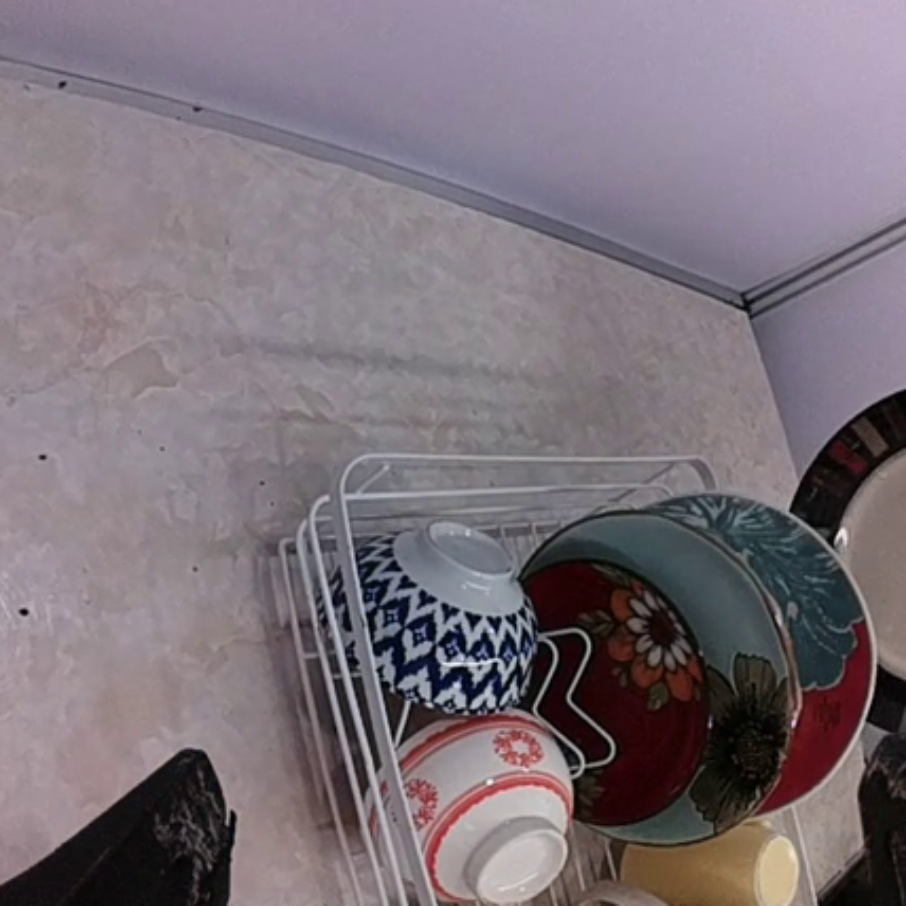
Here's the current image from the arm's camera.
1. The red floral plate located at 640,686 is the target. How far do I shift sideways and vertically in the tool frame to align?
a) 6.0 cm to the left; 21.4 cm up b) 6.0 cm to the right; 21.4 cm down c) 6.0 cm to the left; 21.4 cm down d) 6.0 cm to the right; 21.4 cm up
b
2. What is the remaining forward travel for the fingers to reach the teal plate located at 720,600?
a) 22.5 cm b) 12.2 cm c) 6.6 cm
a
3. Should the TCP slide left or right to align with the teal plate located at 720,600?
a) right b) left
a
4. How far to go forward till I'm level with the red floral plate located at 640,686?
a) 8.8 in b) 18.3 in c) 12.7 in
a
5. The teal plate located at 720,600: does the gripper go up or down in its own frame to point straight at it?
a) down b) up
a
